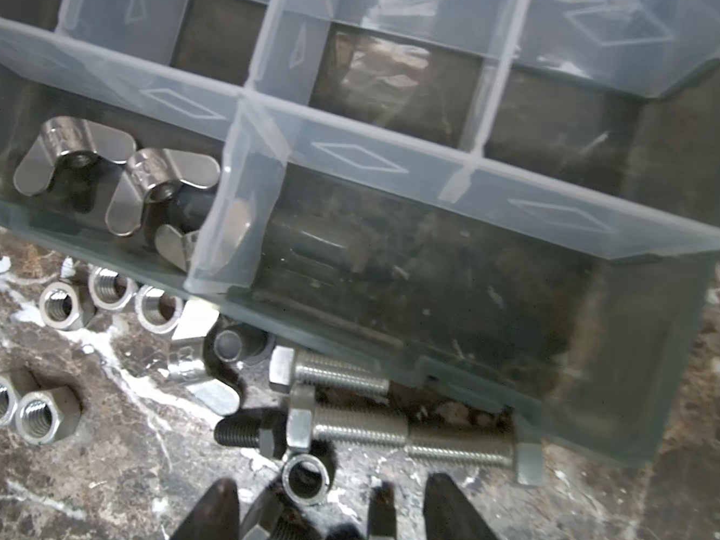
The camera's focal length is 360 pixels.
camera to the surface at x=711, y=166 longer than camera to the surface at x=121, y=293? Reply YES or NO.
NO
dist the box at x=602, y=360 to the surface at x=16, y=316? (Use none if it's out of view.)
Approx. 10.7 inches
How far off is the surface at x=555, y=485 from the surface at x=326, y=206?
Approx. 5.9 inches
